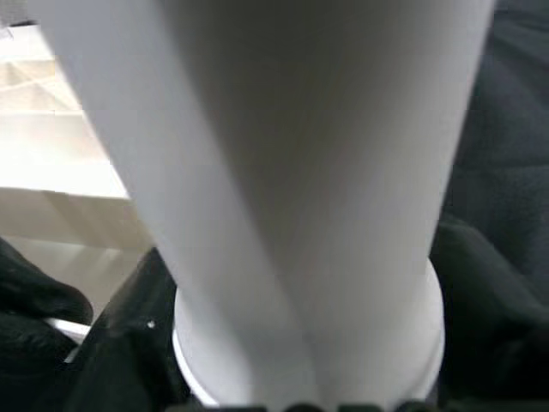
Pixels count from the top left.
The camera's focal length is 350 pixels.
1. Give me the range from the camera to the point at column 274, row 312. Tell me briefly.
Maybe 2.4 inches.
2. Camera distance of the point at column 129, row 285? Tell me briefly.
2.5 inches, roughly.
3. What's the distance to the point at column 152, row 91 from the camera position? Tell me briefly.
The camera is 1.8 inches from the point at column 152, row 91.
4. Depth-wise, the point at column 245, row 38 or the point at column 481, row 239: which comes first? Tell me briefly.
That would be the point at column 245, row 38.
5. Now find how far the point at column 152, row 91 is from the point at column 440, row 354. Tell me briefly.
approx 2.5 inches
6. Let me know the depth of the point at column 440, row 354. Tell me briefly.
Its depth is about 2.4 inches.
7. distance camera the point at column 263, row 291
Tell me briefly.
2.3 inches, roughly.
